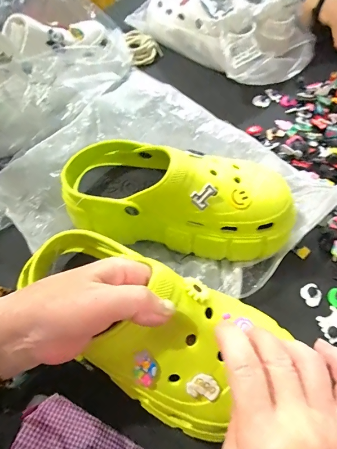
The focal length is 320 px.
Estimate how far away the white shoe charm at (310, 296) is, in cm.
36.3
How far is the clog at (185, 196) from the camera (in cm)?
35.6
